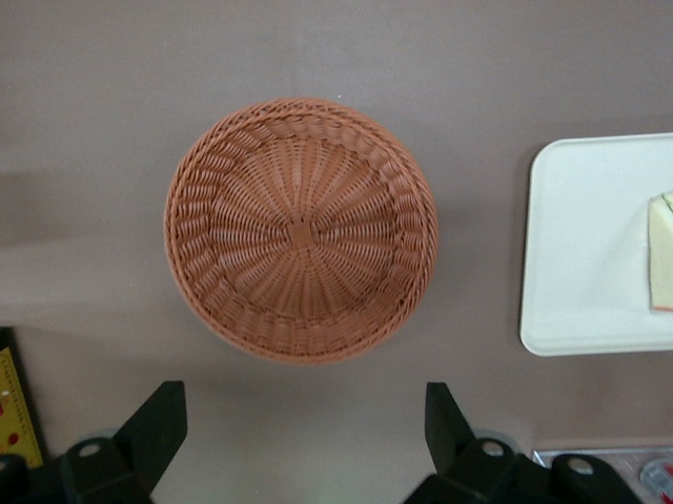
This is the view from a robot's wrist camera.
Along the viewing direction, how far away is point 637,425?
Roughly 21.8 inches.
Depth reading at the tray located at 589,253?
Roughly 19.2 inches.
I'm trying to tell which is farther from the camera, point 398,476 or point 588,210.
Point 398,476.
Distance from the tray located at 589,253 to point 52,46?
Roughly 25.6 inches.
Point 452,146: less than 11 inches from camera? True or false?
False.
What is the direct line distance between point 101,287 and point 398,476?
Roughly 19.0 inches.
